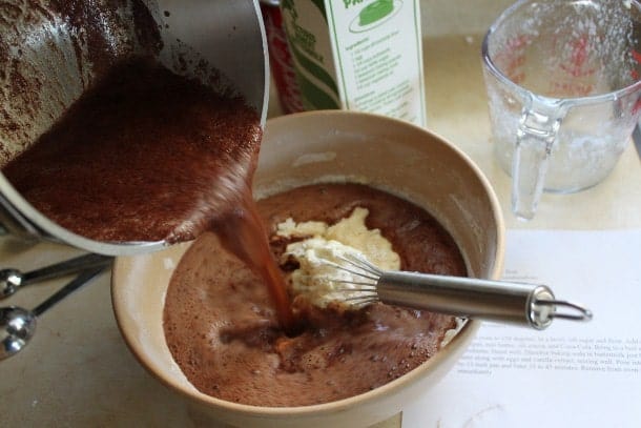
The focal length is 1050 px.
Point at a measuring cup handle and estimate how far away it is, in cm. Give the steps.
Location: (533, 157)
Opposite edges: (519, 218), (543, 106)
Apparent size = sqrt((543 - 519)^2 + (218 - 106)^2) = 115 px
Physical size: about 9.4 cm
Depth = focal length * physical size / apparent size = 1050 * 9.4 / 115 = 85.8 cm
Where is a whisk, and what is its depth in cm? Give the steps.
Location: (457, 294)
Opposite edges: (325, 261), (592, 316)
Apparent size = sqrt((592 - 325)^2 + (316 - 261)^2) = 273 px
Physical size: about 17.5 cm
Depth = focal length * physical size / apparent size = 1050 * 17.5 / 273 = 67.3 cm
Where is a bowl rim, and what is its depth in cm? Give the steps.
Location: (367, 394)
Opposite edges: (184, 394), (496, 202)
Apparent size = sqrt((496 - 184)^2 + (394 - 202)^2) = 366 px
Physical size: about 24.0 cm
Depth = focal length * physical size / apparent size = 1050 * 24.0 / 366 = 68.9 cm
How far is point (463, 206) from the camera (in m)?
0.829
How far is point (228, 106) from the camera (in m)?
0.770
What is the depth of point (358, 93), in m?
0.902
